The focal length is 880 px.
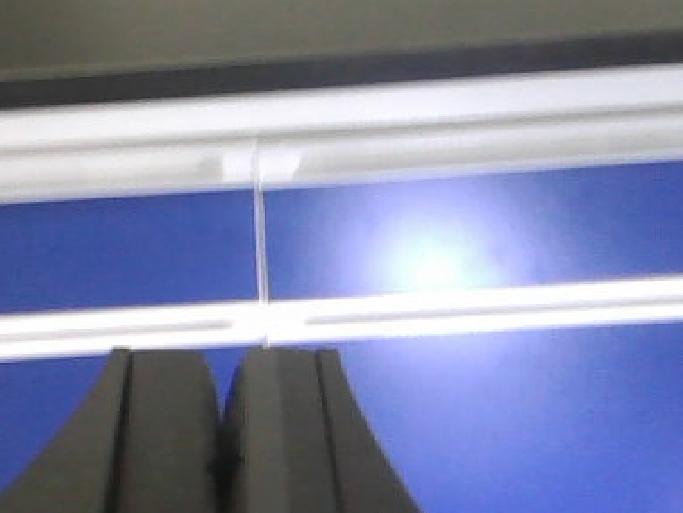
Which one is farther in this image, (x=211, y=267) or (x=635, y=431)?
(x=635, y=431)

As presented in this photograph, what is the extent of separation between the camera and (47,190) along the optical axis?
1.708ft

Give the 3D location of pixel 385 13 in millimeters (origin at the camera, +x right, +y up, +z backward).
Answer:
(25, 140, -505)

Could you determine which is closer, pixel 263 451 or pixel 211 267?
pixel 263 451

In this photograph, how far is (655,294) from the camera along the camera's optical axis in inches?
26.14

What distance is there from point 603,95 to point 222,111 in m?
0.22

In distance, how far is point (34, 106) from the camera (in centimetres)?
47.0

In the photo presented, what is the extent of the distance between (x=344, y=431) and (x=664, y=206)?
54.9cm

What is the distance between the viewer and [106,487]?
0.09 m

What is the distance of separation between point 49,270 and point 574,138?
344 millimetres

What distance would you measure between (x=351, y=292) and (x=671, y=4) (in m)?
0.27

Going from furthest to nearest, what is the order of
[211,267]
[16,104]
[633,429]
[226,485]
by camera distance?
[633,429], [211,267], [16,104], [226,485]

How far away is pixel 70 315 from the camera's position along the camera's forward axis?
600mm

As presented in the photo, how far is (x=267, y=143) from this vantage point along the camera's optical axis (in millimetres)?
528

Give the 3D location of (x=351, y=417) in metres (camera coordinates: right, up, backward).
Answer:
(0.001, -0.019, -0.106)

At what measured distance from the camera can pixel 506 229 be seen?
0.60m

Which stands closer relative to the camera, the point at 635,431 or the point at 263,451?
the point at 263,451

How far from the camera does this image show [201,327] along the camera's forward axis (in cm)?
62.1

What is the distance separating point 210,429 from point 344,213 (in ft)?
1.56

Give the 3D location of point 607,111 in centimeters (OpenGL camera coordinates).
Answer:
(15.6, 8.7, -54.3)

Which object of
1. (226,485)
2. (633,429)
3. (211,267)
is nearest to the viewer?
(226,485)

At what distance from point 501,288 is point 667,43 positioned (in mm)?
210

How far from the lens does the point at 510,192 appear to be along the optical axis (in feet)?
1.90
